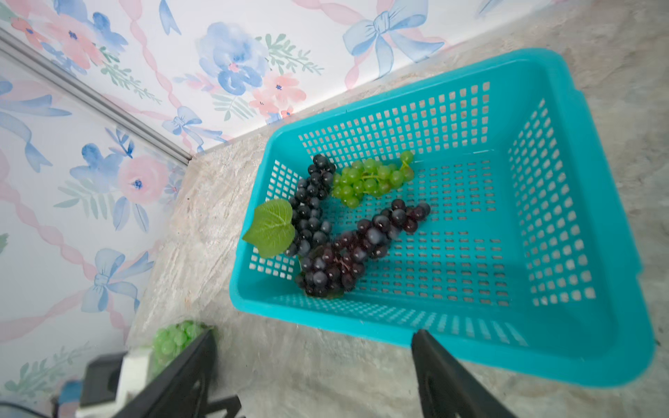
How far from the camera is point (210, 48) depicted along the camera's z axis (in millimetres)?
451

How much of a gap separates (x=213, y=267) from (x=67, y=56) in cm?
53.7

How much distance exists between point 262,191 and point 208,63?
1.063ft

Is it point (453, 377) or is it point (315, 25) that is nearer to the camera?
point (453, 377)

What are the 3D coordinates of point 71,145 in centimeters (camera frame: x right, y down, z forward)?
(-60.8, -14.3, 56.5)

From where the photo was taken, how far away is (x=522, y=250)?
24.9 cm

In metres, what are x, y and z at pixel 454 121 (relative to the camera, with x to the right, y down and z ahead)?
(0.156, -0.097, 0.277)

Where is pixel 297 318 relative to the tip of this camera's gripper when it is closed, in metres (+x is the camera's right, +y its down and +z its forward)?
(-0.028, 0.057, 0.152)

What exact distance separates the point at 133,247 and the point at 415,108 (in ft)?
2.54

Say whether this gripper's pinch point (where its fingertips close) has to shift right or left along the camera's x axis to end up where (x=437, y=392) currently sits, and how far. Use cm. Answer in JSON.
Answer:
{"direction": "right", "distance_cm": 3.9}

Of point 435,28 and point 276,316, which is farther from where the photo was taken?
point 435,28

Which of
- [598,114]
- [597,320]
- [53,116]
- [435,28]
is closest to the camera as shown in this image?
[597,320]

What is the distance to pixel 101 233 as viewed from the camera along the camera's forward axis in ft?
1.97

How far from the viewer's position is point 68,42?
1.585 ft

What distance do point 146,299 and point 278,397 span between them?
490 mm

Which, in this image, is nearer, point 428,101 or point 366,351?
point 428,101

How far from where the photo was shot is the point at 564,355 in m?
0.14

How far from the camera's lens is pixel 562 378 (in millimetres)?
139

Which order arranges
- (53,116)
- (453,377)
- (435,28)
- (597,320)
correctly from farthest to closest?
(53,116)
(435,28)
(597,320)
(453,377)

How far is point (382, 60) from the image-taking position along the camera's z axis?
0.43 meters

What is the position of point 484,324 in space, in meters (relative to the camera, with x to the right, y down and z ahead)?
(0.140, 0.094, 0.203)

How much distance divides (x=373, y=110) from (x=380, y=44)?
199mm

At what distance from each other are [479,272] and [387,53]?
0.36 m

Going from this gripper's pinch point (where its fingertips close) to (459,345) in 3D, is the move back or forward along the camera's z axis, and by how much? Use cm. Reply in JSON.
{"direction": "forward", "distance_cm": 7.1}

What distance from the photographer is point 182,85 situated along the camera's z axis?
536 mm

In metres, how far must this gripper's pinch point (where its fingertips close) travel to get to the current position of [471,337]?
0.14

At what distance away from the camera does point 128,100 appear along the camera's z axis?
1.961 feet
